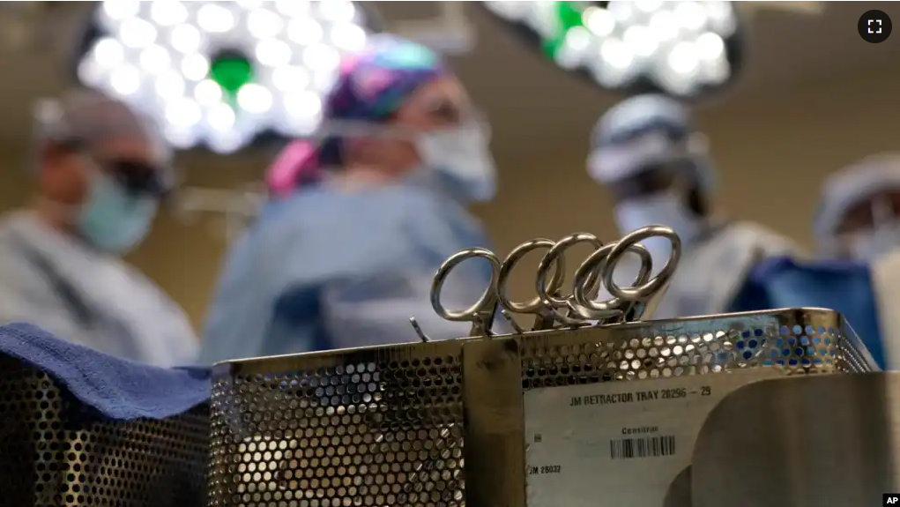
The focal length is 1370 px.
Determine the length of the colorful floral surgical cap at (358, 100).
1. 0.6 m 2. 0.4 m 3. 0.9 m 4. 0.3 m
4
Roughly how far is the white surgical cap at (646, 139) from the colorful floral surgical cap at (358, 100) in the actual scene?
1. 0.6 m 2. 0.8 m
1
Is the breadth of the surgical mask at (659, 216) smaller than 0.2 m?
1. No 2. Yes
2
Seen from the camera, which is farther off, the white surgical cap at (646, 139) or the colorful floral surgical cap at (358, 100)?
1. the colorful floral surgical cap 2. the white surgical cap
2
